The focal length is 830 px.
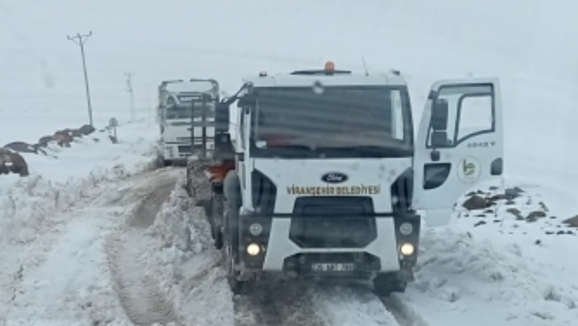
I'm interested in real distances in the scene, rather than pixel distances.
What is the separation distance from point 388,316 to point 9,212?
23.6 feet

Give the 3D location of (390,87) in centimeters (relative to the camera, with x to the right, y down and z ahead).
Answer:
(109, -82, 947)

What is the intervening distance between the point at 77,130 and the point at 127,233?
2866 cm

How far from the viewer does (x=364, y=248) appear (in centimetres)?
890

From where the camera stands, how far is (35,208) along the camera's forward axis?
1385 centimetres

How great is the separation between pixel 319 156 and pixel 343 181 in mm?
368

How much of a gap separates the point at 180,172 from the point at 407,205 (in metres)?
12.7

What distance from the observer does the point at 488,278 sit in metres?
9.50

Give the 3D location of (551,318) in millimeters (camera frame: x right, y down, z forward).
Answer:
(2475, 1489, 8220)

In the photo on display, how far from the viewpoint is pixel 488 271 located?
9653mm

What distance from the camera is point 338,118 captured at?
9.29 m

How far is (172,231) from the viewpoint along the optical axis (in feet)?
40.1

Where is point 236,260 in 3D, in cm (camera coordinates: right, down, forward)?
(-58, 109, 920)

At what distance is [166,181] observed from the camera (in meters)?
18.9

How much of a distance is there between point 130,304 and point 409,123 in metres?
3.60

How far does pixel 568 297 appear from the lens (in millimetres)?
8804

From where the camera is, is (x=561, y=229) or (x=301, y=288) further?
(x=561, y=229)

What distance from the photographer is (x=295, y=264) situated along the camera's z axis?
8944 mm

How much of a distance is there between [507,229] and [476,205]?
7.49ft

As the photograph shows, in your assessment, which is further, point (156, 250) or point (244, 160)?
point (156, 250)
